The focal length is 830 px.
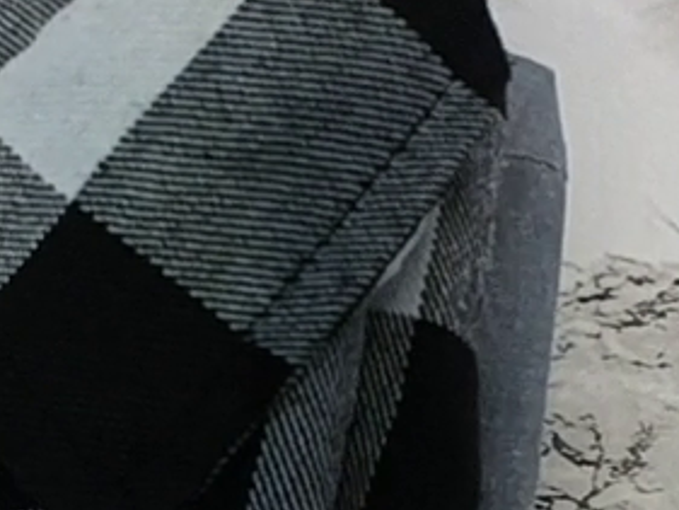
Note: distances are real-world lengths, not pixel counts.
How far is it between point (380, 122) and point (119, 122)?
2.9cm

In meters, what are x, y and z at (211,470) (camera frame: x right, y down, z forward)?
(-0.014, 0.024, 0.089)

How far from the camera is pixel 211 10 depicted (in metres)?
0.090

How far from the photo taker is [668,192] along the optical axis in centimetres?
16.8

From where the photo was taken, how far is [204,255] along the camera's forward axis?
0.090 m

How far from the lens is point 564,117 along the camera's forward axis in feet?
0.558

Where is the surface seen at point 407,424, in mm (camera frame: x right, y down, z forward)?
(8, 20, 96)

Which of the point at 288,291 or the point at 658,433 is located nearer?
the point at 288,291

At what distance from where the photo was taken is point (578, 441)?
161 mm

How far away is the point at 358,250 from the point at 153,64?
0.031 metres

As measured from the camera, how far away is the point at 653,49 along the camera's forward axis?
0.172 meters

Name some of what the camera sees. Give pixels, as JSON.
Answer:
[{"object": "cloth", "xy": [523, 300]}]

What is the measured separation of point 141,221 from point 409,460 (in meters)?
0.041

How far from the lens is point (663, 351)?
0.536 ft

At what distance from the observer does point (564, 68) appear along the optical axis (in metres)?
0.172

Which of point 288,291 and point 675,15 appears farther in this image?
point 675,15

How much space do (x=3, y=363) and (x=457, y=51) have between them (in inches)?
2.48
